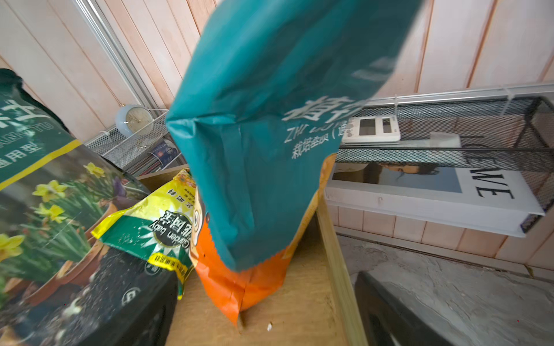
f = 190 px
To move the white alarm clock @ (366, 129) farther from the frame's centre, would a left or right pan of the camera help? left
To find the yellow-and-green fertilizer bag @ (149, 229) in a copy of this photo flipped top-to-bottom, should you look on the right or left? left
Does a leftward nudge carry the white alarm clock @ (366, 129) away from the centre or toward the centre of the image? toward the centre
